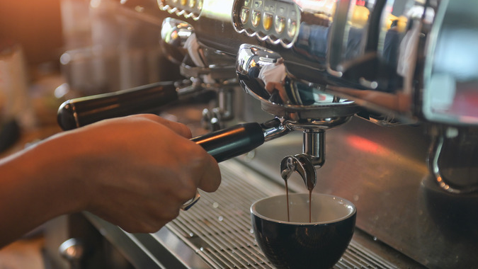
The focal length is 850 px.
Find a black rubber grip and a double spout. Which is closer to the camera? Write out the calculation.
Black rubber grip: pixel (115, 104), depth ≈ 82.0 cm
Double spout: pixel (306, 158), depth ≈ 72.4 cm
Depths: 72.4 < 82.0
Closer to the camera: double spout
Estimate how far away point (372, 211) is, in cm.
87.7
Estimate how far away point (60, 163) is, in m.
0.643
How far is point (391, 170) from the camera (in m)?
0.839
